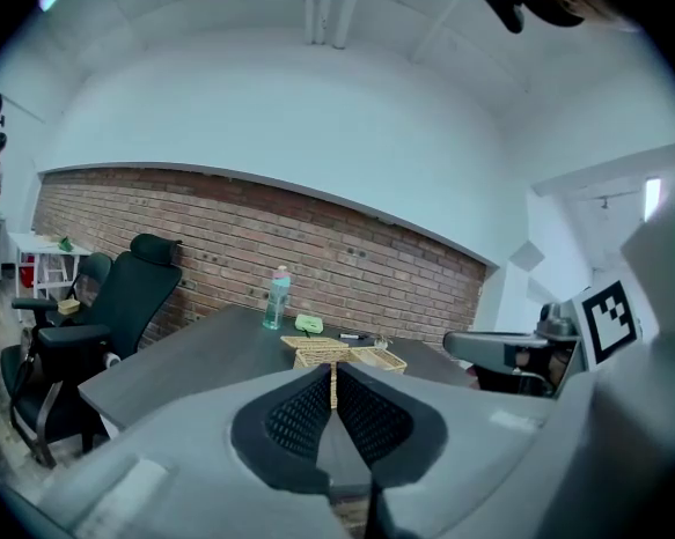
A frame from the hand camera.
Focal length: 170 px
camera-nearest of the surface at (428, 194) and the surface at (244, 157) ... the surface at (244, 157)
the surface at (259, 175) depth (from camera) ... 77.0 cm
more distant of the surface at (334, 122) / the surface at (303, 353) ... the surface at (334, 122)
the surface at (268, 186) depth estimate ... 90.3 cm
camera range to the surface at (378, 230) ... 101.1 cm
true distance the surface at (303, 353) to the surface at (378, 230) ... 81.4 cm
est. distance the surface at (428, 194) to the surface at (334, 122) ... 68.5 cm
